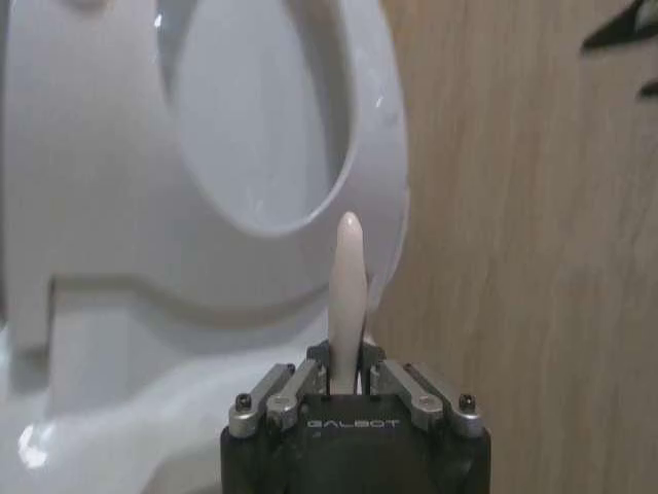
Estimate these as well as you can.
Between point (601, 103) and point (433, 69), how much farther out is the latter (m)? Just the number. 0.261
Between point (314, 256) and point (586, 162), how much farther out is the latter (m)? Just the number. 0.182
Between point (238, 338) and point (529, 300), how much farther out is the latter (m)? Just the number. 0.254
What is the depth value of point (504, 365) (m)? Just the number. 0.634
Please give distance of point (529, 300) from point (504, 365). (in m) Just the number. 0.109
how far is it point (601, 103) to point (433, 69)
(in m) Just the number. 0.353
